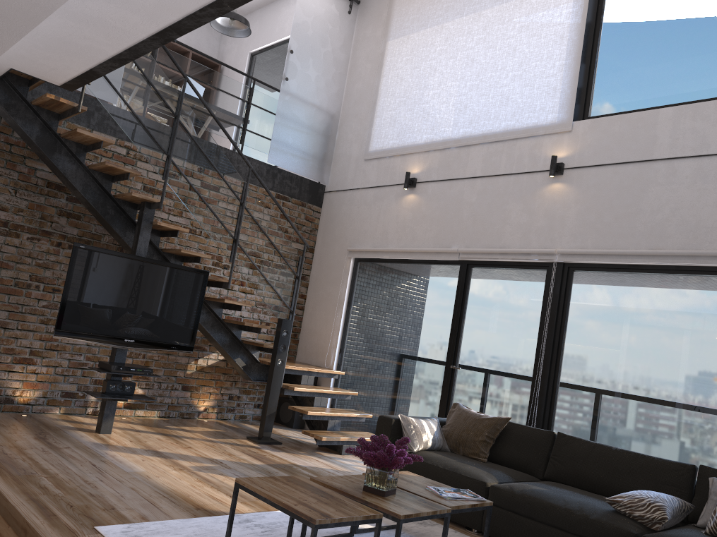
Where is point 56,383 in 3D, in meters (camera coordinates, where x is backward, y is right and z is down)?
(-5.73, -2.77, 1.06)

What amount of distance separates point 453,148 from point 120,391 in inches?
155

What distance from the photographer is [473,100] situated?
250 inches

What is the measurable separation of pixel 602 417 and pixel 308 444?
2866 millimetres

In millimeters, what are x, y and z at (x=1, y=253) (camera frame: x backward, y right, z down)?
(-5402, -3079, -127)

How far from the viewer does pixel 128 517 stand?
3.31 metres

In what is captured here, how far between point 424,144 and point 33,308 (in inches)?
163

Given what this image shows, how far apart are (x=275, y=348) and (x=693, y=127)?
4055 mm

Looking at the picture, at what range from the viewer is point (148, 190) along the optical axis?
6288mm

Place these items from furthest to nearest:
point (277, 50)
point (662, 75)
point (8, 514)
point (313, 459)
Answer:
point (277, 50), point (313, 459), point (662, 75), point (8, 514)

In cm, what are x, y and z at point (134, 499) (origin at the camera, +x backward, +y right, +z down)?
(-362, -130, 135)

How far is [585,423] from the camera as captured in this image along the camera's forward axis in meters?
4.98

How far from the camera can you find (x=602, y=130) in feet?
17.3

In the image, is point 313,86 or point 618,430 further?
point 313,86

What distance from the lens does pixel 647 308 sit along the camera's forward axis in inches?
189

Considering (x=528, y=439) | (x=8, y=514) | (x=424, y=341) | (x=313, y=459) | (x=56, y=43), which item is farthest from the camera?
(x=424, y=341)

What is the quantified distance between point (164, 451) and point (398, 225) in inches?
131

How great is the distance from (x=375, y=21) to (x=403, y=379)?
441 cm

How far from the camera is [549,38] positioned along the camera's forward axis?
5.84 m

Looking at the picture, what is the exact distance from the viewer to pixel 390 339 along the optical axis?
665 centimetres

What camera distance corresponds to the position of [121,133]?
6.08 meters

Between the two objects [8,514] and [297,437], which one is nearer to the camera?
[8,514]
